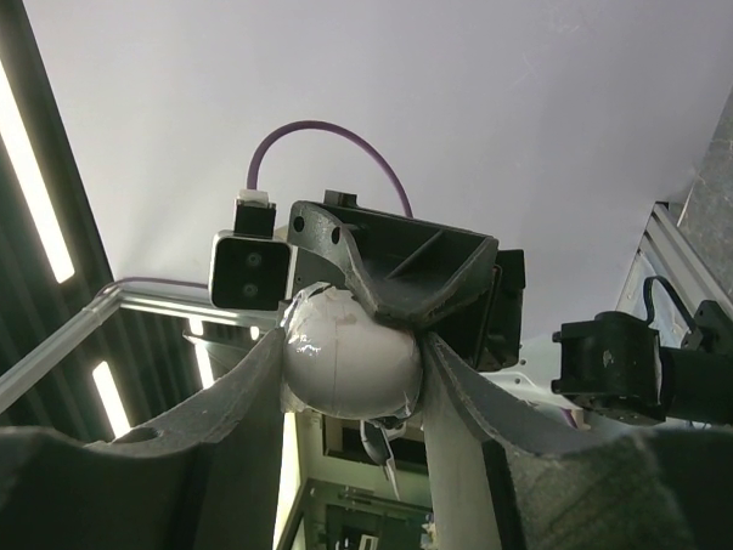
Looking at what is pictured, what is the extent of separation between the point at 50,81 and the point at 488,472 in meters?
0.917

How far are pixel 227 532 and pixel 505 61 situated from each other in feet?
2.097

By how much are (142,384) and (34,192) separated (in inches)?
66.28

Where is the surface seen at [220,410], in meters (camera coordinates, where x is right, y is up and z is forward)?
(-0.026, -0.024, 0.085)

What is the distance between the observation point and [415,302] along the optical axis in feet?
0.456

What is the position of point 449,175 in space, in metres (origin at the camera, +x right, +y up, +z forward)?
(0.120, 0.145, 0.691)

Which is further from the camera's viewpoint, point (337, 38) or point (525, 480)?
point (337, 38)

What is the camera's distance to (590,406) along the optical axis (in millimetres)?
410

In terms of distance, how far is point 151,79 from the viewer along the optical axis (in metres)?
0.706

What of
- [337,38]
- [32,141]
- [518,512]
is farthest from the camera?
[32,141]

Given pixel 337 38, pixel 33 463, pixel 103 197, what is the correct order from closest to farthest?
pixel 33 463 → pixel 337 38 → pixel 103 197

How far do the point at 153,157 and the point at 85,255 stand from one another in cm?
219.6

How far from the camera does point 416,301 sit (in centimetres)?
14.1

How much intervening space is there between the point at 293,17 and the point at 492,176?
346 millimetres

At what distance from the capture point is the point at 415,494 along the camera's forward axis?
14.123ft

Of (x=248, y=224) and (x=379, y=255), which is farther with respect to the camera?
(x=248, y=224)

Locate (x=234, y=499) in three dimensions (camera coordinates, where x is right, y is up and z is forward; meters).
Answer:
(-0.023, -0.039, 0.081)

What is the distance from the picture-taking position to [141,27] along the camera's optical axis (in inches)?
26.31

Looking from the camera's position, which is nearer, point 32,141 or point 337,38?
point 337,38

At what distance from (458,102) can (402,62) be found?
9.1 cm

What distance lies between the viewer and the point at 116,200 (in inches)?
33.06

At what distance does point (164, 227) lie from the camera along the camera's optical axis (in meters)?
0.846

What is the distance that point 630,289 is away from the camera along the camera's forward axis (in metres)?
0.703
